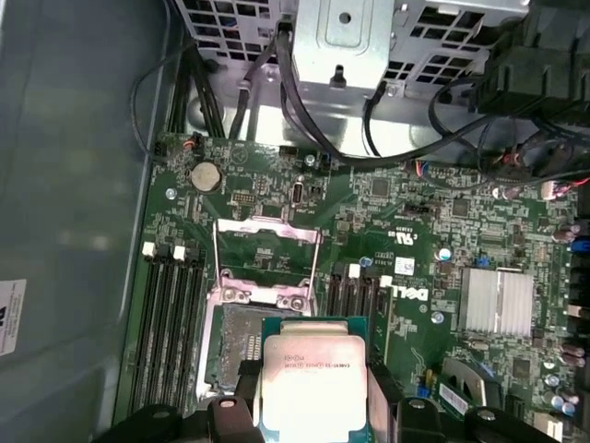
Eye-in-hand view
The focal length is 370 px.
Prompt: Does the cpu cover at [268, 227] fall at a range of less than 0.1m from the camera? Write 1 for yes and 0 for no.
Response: 0

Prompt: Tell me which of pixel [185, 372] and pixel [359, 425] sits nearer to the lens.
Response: pixel [359, 425]

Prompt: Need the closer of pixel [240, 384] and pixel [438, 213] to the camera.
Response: pixel [240, 384]

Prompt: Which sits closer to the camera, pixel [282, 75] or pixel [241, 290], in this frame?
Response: pixel [282, 75]

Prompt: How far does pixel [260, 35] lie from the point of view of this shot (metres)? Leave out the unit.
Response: 0.239

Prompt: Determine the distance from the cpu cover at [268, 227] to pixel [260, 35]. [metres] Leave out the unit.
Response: 0.127

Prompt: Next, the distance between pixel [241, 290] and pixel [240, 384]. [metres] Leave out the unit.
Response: 0.118

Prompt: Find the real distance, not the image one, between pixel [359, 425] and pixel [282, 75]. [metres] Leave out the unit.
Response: 0.171

